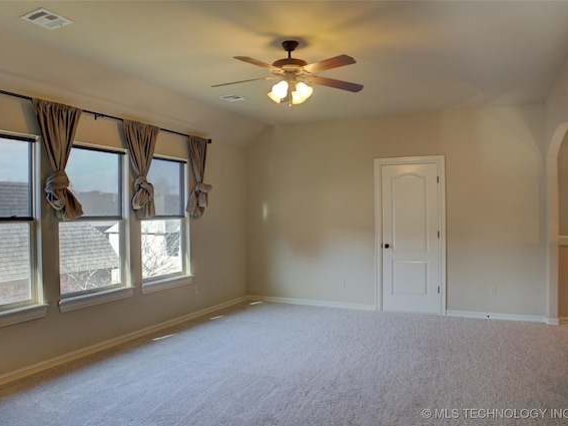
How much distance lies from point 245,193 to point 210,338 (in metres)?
2.81

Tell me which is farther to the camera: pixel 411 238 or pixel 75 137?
pixel 411 238

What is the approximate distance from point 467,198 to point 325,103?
2277 mm

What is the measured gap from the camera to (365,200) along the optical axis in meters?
6.22

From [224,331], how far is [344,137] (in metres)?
3.22

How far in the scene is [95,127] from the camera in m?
4.40

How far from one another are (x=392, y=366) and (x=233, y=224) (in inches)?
139

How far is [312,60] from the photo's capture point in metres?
3.86

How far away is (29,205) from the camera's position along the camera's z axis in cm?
381

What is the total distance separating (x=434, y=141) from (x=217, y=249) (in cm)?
341

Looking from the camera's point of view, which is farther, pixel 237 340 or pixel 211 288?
pixel 211 288

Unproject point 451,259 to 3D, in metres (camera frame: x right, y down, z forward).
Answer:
(2.25, 0.62, 5.78)

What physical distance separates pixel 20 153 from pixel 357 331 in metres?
3.92

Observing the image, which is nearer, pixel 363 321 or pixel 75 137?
pixel 75 137

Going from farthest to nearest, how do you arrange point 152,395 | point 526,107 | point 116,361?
point 526,107, point 116,361, point 152,395

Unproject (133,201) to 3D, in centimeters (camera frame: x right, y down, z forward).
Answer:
(-168, -12, 482)

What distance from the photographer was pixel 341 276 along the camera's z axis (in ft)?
20.9

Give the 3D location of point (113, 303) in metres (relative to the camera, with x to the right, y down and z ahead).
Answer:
(-1.81, 0.96, 4.58)

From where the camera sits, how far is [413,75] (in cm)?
426

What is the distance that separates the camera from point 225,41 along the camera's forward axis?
3.43 meters

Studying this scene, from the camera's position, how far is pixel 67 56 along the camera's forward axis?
367 cm

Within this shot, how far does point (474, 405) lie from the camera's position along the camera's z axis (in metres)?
3.11

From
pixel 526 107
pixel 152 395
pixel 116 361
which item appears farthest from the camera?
pixel 526 107
